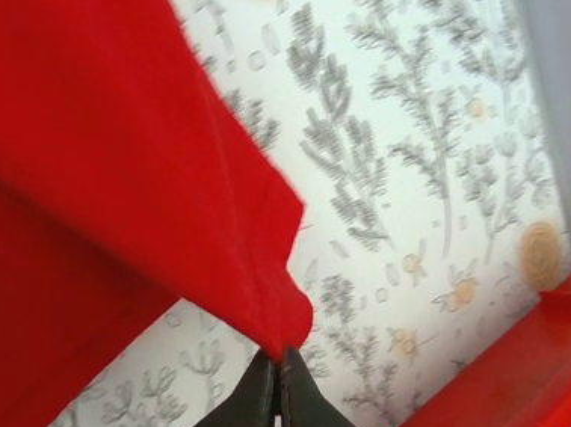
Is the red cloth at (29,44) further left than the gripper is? Yep
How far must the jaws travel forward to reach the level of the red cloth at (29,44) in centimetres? 7.4
